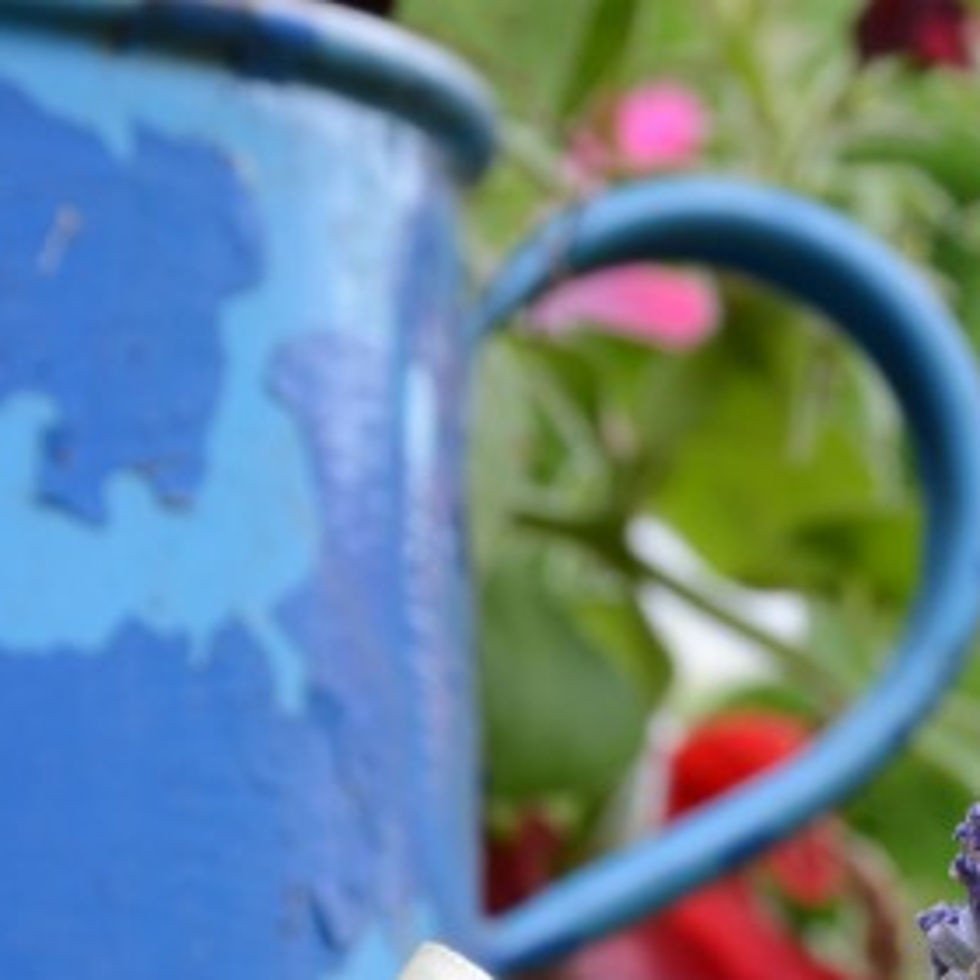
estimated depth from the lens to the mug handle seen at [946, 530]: 59.2 cm.
